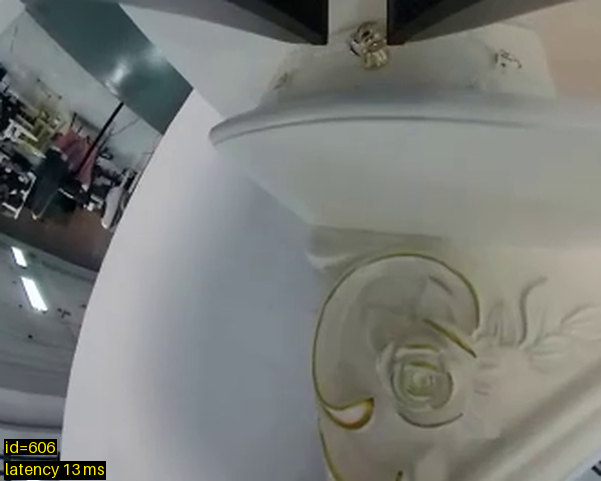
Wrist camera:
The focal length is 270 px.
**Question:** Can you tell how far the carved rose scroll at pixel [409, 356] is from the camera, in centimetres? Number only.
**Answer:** 16.0

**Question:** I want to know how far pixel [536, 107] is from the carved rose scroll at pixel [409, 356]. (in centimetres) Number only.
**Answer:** 15.1

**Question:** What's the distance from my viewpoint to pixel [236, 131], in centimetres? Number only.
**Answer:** 13.2

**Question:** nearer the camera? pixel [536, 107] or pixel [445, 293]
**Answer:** pixel [536, 107]

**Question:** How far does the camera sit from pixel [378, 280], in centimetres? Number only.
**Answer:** 19.8

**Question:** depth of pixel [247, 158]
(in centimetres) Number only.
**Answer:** 15.8

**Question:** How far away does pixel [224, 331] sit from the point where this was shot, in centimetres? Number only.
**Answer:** 33.7

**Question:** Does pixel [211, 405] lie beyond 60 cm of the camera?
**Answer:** no

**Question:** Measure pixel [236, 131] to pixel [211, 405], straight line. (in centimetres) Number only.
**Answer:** 31.7

